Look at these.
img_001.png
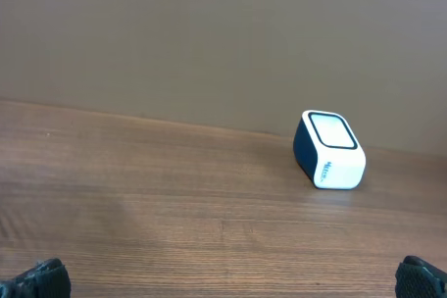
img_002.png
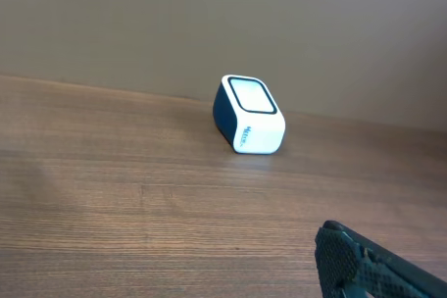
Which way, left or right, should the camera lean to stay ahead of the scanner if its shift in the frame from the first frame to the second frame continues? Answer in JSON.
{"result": "left"}
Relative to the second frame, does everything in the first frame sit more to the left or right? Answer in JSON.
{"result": "right"}
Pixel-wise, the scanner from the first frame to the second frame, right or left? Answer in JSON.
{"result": "left"}
